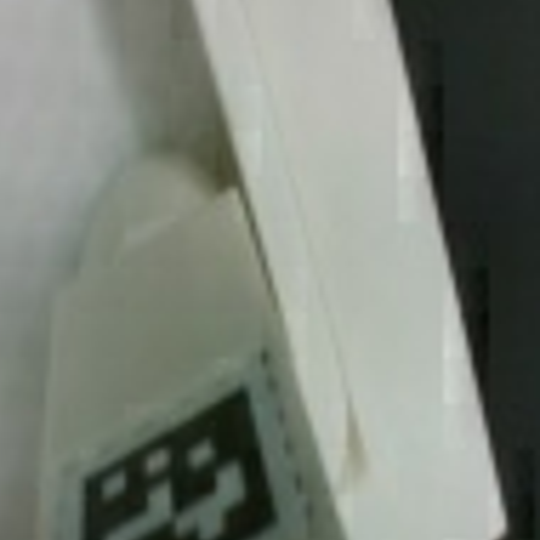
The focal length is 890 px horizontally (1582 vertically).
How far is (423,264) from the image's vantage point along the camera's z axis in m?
0.154

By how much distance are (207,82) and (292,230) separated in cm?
3.0

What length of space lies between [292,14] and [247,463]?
0.057m

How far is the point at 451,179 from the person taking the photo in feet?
0.601

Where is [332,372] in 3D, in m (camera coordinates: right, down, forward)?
(0.011, 0.010, 0.154)

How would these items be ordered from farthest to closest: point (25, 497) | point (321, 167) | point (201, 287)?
1. point (25, 497)
2. point (321, 167)
3. point (201, 287)

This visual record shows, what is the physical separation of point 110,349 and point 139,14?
0.052 m

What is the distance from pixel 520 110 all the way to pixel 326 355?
5.6 centimetres

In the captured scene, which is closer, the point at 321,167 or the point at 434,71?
the point at 321,167

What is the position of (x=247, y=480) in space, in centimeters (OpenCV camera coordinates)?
(-0.2, 1.3, 9.5)

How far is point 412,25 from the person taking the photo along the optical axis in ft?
0.578

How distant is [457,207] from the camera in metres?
0.185

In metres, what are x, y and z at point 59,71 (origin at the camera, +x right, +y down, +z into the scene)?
(-0.038, -0.020, 0.163)

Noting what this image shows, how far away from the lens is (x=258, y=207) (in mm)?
147

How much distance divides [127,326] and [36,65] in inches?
1.92

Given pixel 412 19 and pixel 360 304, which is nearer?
pixel 360 304

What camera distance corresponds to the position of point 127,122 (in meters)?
0.167

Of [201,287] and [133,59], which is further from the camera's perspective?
[133,59]

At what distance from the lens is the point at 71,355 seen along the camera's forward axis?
128 millimetres

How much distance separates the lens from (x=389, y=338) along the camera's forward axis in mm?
155

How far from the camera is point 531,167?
186 mm

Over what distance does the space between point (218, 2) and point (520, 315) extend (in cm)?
8.4

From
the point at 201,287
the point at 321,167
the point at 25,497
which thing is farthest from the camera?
the point at 25,497
